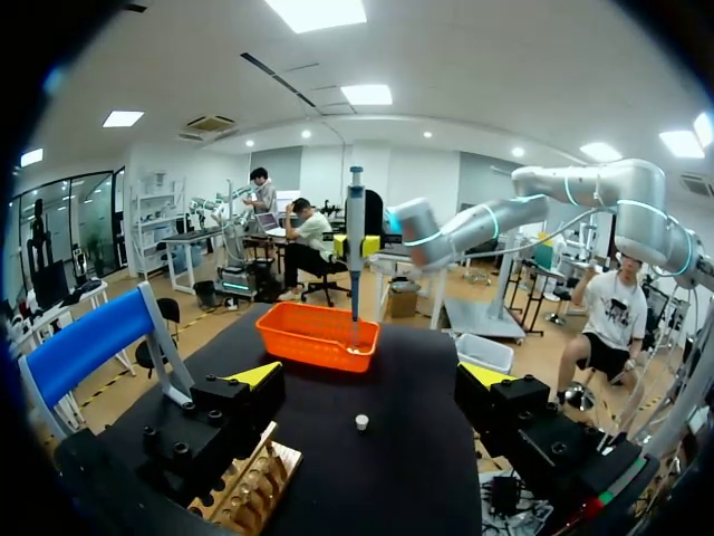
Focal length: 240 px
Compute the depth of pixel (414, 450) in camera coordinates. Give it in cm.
~32.4 cm
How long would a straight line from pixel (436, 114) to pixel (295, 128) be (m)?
~2.527 m
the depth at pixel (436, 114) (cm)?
~286.9 cm
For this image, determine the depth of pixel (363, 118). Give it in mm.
~3144 mm
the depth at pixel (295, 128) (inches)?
~142.2 in
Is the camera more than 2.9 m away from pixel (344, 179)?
yes
